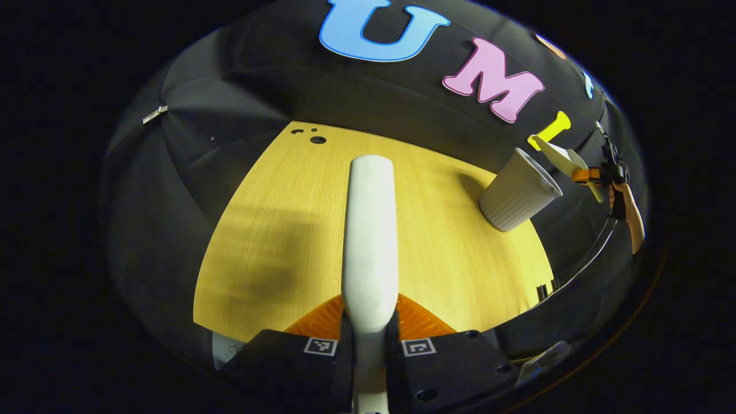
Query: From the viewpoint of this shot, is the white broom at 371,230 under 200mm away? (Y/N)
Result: Y
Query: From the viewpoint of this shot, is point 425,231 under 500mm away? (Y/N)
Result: Y
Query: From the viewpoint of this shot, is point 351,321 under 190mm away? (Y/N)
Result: Y
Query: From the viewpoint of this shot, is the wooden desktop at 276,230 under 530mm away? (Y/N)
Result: Y
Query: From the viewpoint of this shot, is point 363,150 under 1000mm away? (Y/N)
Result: Y
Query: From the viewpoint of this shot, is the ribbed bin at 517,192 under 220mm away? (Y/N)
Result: N
